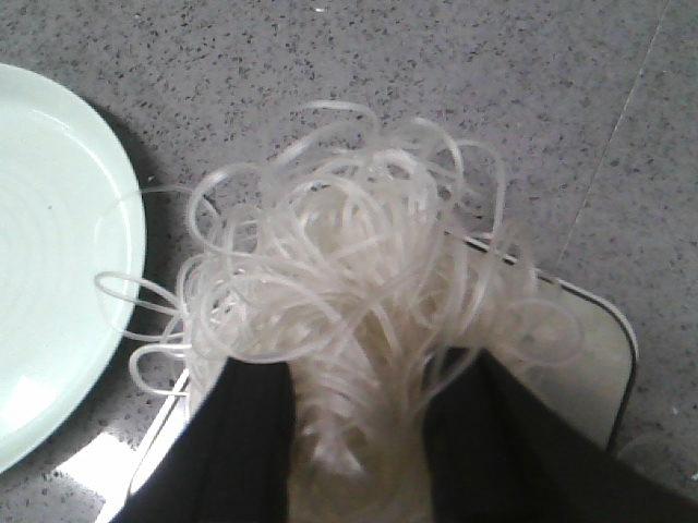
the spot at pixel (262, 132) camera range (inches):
10
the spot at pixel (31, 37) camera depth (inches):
10
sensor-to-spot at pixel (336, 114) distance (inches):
10
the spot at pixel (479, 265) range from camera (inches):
6
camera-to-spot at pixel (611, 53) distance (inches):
11
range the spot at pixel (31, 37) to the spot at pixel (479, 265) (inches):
10
